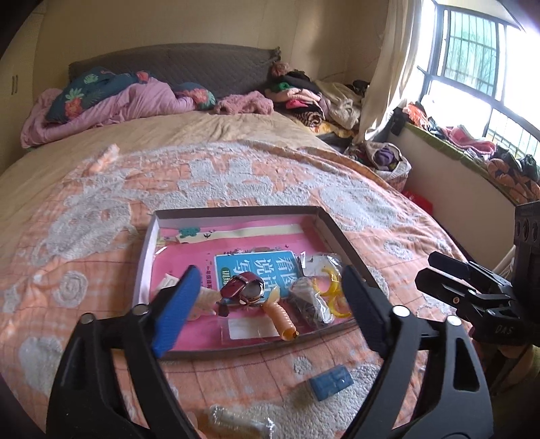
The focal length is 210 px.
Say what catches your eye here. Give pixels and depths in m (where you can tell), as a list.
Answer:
- watch [243,287]
- yellow rings [332,293]
- orange comb [282,319]: 0.192 m
- box [236,211]: 0.352 m

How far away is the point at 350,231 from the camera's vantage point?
0.395 m

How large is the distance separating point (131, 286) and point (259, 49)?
2195 millimetres

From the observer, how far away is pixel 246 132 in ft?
2.924

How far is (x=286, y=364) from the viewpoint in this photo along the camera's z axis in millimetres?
185

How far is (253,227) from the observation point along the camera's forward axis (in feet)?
1.191

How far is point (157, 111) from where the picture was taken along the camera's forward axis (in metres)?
1.070

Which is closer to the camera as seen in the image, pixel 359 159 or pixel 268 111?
pixel 268 111

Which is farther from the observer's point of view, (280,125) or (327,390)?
(280,125)

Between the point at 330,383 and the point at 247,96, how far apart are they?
1.609 metres

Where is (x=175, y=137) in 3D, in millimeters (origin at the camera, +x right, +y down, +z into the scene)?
(-375, -310, 733)

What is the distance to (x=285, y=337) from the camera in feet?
0.572

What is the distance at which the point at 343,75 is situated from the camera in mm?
1833

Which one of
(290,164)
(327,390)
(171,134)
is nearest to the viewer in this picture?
(327,390)

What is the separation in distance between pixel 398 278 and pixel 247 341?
10.60 inches

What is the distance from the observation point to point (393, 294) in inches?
10.79

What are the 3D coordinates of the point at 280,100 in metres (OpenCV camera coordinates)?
(0.095, -0.944, 1.532)

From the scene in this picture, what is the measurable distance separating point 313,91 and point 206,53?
103.2 cm
